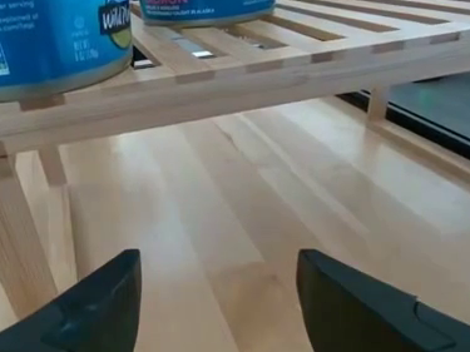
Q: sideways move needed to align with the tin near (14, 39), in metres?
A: 0.067 m to the left.
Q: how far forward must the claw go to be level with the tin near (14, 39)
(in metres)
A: 0.058 m.
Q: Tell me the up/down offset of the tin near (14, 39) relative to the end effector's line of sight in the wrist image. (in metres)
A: 0.061 m up.
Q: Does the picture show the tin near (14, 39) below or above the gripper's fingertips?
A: Above.
